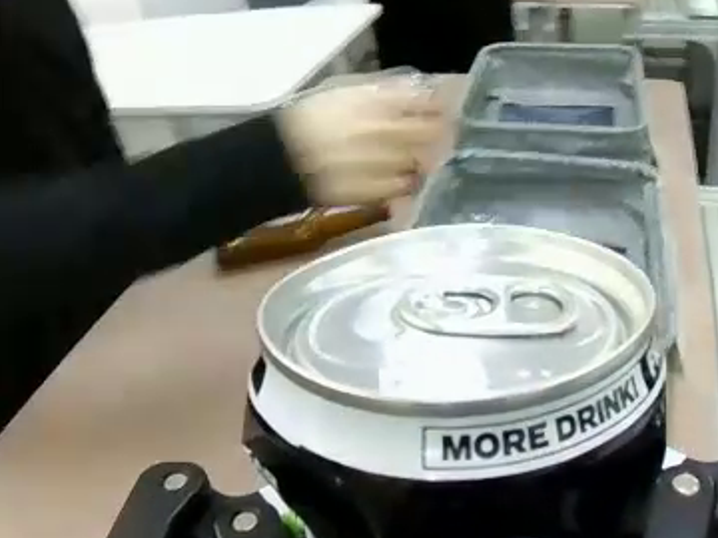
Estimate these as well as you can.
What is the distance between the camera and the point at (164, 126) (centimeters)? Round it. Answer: Approx. 130 centimeters
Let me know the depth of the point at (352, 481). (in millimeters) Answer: Approx. 94 millimeters
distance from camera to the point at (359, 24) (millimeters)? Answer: Approx. 1447 millimeters
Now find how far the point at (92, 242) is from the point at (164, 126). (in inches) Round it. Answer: Approx. 34 inches
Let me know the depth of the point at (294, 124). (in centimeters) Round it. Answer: Approx. 50 centimeters
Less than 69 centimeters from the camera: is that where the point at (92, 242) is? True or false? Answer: True
